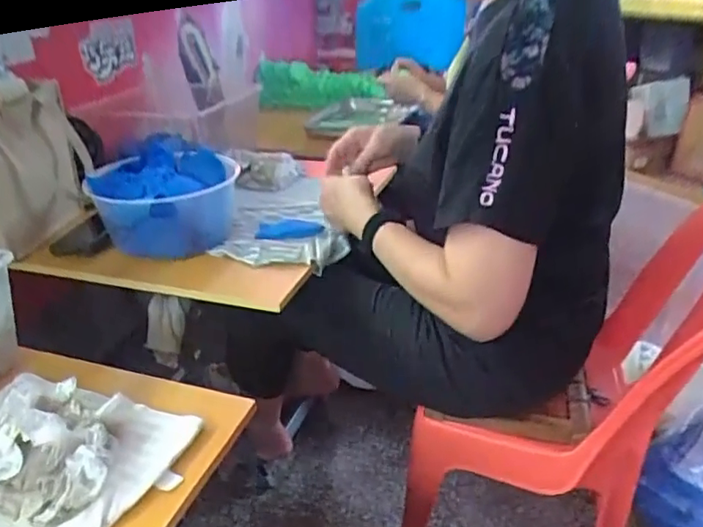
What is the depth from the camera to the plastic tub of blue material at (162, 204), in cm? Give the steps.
Edges: (84, 190), (235, 190)
Real span parallel to the image plane ~ 23.5 cm
Span in the image = 235 - 84 = 151 px
Focal length ~ 570 px
Distance = focal length * real span / span in the image = 570 * 23.5 / 151 = 88.7 cm
